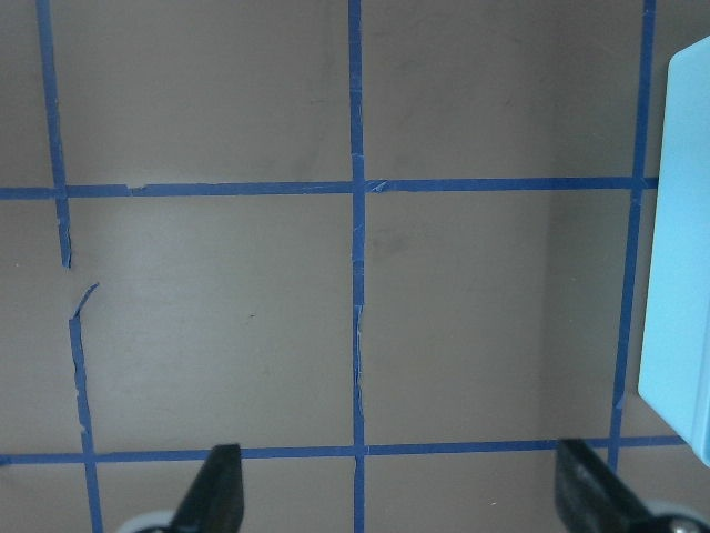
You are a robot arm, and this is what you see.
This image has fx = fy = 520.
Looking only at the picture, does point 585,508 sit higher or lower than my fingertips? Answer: lower
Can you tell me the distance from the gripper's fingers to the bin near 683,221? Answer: roughly 35.5 cm
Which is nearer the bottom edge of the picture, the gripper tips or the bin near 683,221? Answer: the gripper tips
